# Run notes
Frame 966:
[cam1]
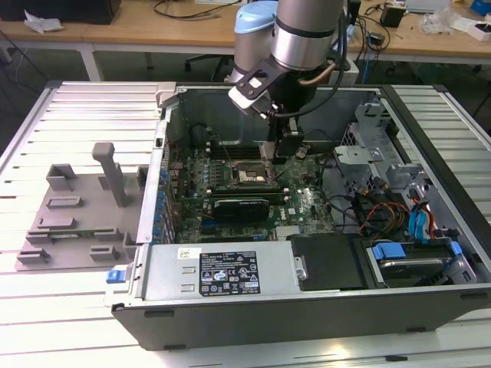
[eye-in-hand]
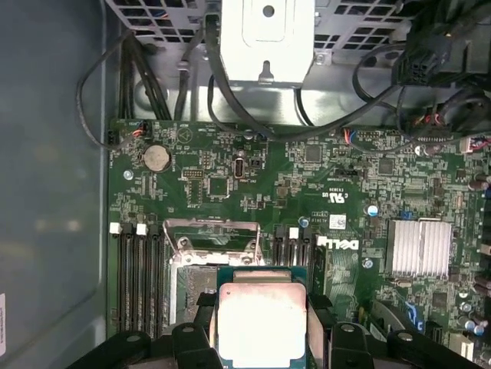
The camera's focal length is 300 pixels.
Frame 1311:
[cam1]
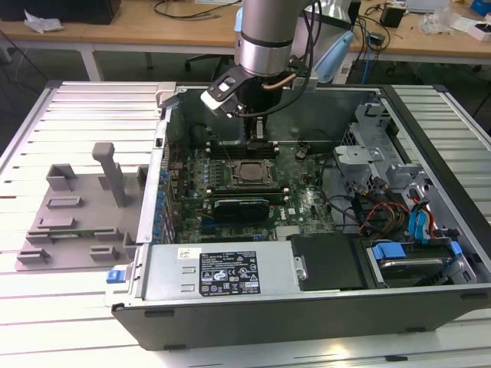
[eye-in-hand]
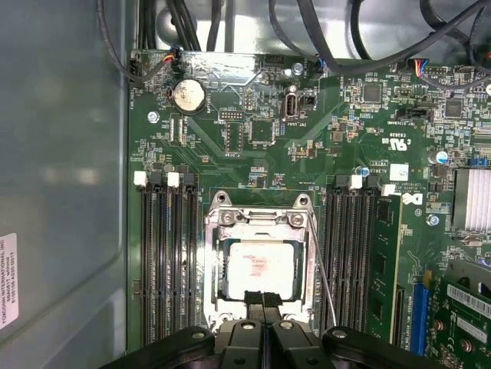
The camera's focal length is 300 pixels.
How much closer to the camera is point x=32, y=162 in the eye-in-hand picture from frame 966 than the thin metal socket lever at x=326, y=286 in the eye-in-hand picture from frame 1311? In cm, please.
5
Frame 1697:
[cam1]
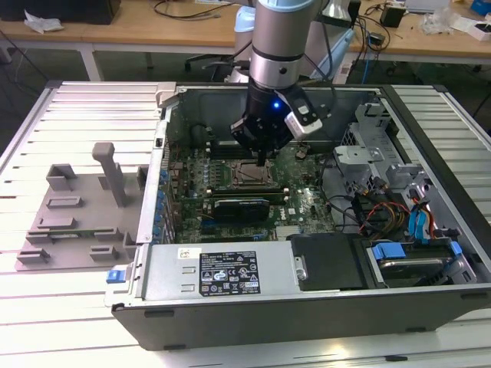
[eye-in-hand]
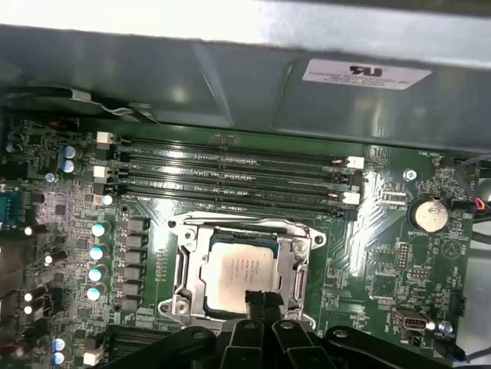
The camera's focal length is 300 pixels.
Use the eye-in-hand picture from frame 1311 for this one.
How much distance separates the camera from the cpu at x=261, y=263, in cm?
20
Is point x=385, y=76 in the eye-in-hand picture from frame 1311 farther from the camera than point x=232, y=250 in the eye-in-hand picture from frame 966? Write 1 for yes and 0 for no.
0
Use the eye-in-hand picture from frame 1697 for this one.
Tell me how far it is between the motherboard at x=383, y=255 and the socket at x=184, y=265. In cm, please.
13
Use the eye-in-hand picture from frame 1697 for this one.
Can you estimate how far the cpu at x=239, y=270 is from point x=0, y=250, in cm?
14
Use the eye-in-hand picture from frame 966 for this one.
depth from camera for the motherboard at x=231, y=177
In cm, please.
24
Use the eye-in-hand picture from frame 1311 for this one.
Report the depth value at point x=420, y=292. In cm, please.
21
